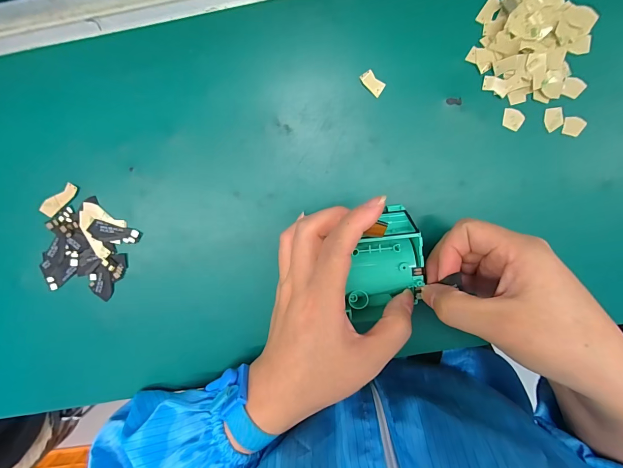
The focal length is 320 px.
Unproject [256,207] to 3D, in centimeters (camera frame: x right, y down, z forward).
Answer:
(-4.5, -2.1, 25.8)

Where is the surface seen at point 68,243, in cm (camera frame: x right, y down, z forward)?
(-20.3, 0.8, 26.3)

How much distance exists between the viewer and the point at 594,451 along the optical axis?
0.729 feet

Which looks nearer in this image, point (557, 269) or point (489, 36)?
point (557, 269)

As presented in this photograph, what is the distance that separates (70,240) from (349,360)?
24.4cm

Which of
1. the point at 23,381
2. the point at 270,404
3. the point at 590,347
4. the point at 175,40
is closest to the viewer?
the point at 590,347

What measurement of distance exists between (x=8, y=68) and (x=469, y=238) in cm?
37.0

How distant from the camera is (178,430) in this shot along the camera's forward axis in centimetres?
23.2

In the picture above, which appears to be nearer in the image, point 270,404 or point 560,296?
point 560,296

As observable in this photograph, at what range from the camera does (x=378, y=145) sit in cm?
25.1

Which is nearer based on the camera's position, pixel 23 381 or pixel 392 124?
pixel 392 124

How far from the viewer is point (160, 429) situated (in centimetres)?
23.2

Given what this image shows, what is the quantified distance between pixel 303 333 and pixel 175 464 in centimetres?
13.0

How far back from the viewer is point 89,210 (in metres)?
0.26

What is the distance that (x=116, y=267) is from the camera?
0.27 metres

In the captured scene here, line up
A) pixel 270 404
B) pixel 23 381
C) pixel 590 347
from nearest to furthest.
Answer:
pixel 590 347
pixel 270 404
pixel 23 381

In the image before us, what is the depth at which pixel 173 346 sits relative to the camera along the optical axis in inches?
11.39

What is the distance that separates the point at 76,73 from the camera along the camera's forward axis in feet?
0.81

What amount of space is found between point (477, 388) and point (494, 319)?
0.12 metres

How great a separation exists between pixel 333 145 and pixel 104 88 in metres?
0.18

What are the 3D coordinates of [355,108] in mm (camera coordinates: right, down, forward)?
(35, -98, 247)

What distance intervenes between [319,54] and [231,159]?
106mm

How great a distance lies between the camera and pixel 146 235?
0.26m
